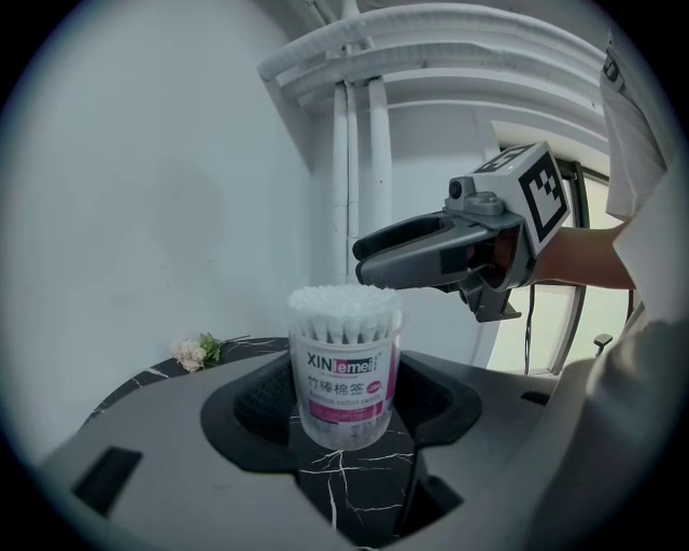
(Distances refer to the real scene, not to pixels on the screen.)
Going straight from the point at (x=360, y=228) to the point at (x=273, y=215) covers 44.6 cm.
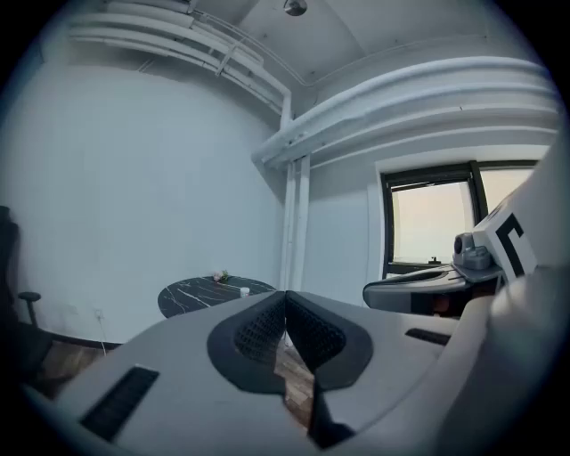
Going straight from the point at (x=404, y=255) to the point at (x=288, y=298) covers 157.0 cm.
